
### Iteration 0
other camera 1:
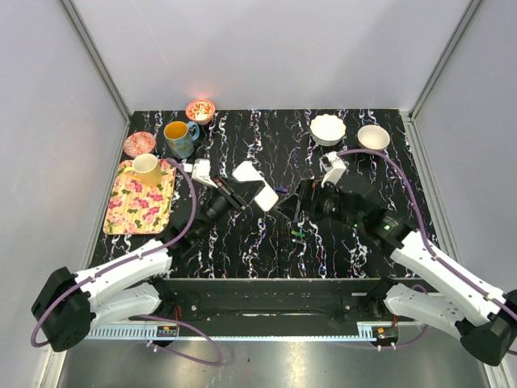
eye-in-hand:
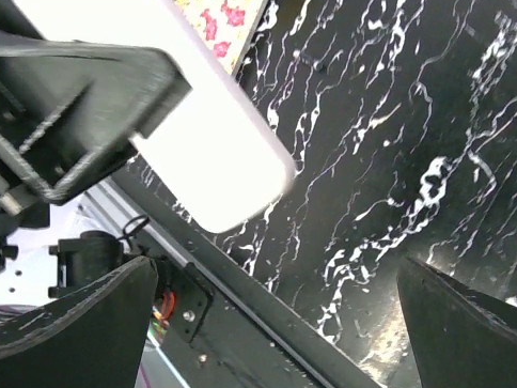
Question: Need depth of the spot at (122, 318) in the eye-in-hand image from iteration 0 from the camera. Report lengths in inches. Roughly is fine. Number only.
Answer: 5

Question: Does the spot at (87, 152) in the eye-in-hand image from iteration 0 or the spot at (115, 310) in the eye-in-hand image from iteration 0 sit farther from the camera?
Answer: spot at (87, 152) in the eye-in-hand image from iteration 0


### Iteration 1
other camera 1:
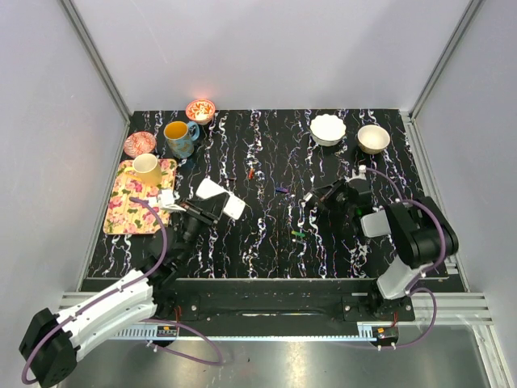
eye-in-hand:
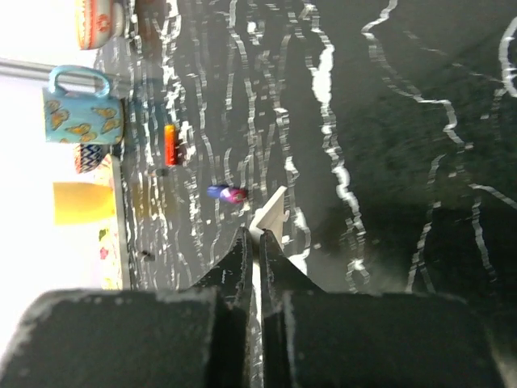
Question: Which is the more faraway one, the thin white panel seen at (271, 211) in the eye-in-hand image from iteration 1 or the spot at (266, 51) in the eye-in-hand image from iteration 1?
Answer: spot at (266, 51) in the eye-in-hand image from iteration 1

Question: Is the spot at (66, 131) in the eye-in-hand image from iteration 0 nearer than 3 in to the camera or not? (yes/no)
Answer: No

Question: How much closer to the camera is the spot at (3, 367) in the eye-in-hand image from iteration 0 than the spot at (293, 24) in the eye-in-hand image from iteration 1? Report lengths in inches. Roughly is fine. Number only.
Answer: 5

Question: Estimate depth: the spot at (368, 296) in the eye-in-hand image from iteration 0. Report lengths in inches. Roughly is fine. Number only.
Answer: 15

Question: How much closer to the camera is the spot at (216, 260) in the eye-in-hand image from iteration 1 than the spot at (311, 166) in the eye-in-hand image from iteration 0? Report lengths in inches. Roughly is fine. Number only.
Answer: 7

